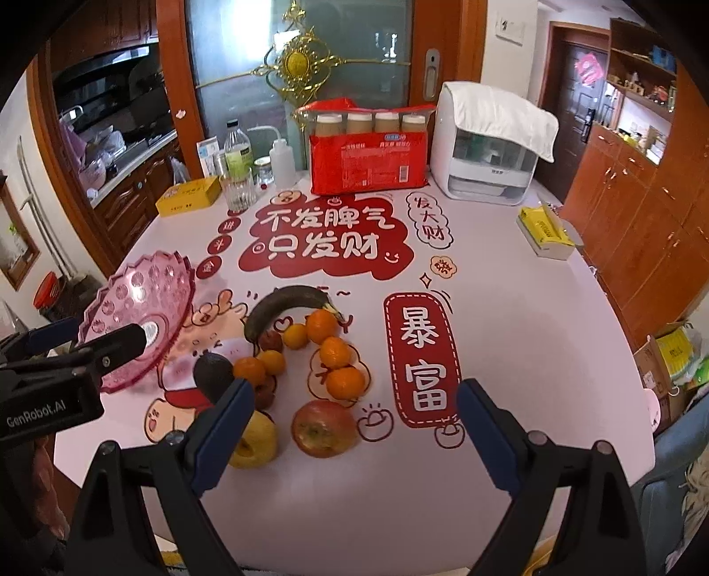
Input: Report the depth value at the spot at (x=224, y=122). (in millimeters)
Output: Somewhere near 597 millimeters.
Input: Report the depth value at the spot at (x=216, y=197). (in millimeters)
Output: Somewhere near 638 millimeters.
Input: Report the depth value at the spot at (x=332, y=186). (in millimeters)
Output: Somewhere near 587 millimeters.
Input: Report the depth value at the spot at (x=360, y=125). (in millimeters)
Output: Somewhere near 497 millimeters.
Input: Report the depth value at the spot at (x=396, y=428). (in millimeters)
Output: Somewhere near 297 millimeters.
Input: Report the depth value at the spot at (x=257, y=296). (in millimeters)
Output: Somewhere near 423 millimeters.
